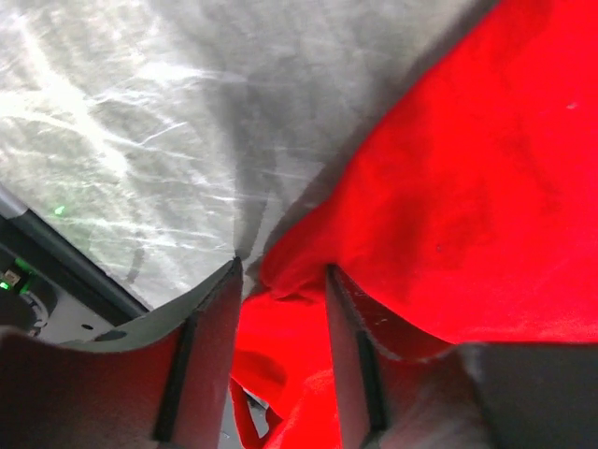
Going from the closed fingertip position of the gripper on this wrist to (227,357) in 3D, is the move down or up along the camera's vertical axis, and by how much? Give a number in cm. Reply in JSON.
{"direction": "down", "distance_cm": 2.7}

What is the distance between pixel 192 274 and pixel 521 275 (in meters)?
0.13

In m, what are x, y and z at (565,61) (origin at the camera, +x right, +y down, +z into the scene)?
(0.055, -0.034, 0.074)

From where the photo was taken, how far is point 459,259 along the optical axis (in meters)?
0.12

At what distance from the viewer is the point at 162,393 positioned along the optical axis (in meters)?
0.07

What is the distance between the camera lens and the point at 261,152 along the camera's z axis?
111 millimetres

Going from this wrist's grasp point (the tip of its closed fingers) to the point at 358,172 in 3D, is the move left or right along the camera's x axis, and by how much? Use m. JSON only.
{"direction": "right", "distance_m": 0.023}

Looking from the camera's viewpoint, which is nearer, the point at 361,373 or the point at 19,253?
the point at 361,373

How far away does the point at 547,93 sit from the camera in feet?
0.26

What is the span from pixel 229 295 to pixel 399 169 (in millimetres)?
68

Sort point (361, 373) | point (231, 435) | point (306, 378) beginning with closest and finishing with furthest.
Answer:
point (361, 373) → point (306, 378) → point (231, 435)

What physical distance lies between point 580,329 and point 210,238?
0.16m

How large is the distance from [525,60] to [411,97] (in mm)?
24

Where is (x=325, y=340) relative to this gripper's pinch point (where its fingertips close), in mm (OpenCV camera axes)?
(20, 39, 33)

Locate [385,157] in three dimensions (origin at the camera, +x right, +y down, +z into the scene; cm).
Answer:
(2.4, -1.9, 10.0)

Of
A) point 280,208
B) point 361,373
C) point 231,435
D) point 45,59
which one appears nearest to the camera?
point 361,373

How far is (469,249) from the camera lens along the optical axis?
0.392ft

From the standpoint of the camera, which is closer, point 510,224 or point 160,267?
point 510,224

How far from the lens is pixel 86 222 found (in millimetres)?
143

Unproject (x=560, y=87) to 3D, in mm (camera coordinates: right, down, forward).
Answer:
(57, -30, 78)

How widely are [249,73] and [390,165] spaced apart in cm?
4.4

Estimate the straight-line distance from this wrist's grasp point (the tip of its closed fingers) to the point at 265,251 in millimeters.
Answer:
11

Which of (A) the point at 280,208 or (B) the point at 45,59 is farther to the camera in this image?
(A) the point at 280,208

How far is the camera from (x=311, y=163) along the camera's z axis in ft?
0.37

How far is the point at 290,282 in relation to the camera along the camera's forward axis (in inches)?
5.63

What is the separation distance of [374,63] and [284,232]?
68 mm

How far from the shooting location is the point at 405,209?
0.11 meters
